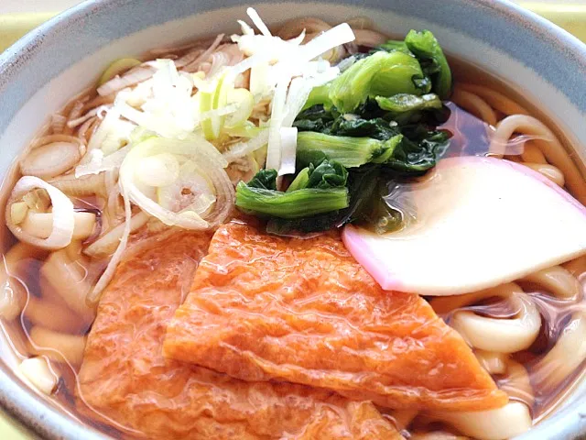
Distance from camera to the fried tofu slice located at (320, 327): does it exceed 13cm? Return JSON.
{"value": true}
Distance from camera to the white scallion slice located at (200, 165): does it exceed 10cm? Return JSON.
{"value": true}
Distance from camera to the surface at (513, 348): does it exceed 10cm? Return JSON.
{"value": true}
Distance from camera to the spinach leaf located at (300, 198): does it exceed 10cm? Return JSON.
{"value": true}
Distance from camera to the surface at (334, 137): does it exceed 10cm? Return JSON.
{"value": true}
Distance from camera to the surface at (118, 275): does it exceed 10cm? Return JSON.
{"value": true}
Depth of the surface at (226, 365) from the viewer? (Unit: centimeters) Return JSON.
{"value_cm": 19.5}
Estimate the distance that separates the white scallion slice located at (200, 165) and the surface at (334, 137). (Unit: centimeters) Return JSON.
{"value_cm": 3.7}
